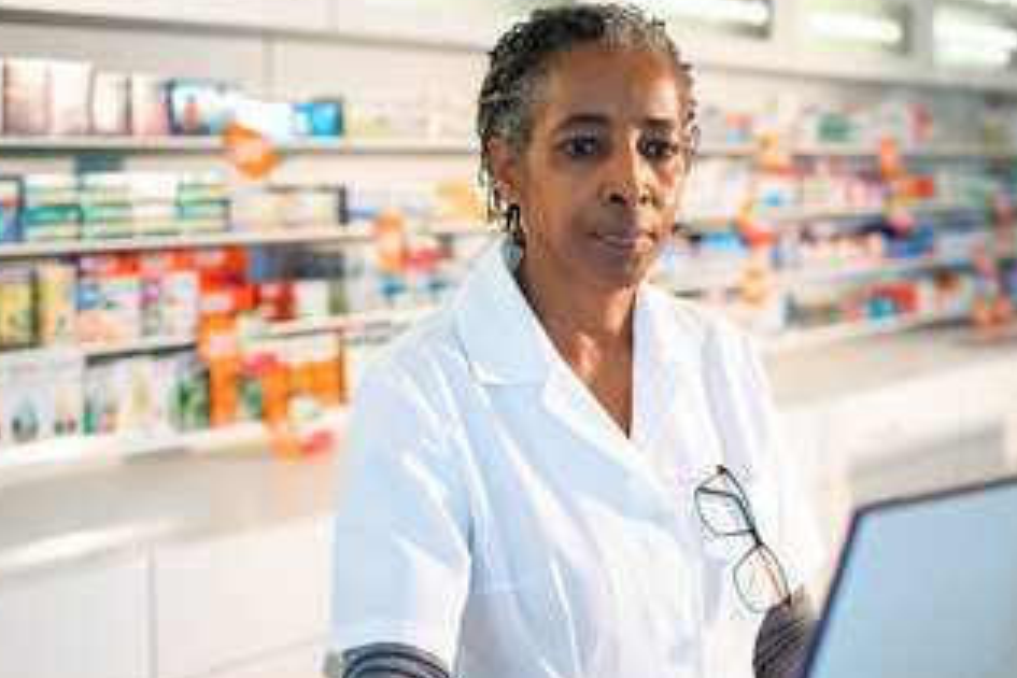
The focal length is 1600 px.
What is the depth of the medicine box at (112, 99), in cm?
311.5
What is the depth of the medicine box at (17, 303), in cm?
300.8
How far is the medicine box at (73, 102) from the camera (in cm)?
303.1
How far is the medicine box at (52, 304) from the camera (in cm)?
306.2
